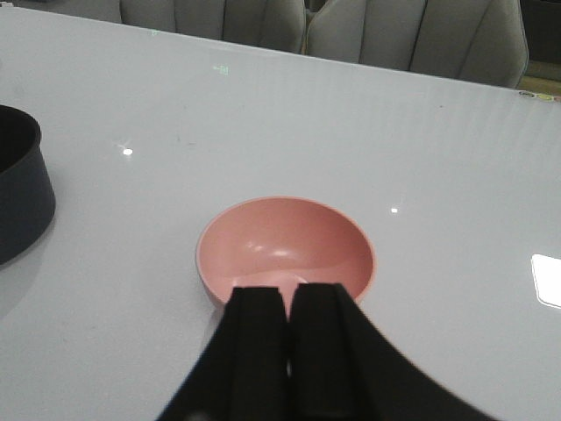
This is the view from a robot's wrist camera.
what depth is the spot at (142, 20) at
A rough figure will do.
112 cm

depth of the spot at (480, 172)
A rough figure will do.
55 cm

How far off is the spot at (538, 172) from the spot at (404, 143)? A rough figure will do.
17 cm

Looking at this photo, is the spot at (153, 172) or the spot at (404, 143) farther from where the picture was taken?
the spot at (404, 143)

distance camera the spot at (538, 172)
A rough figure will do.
56 cm

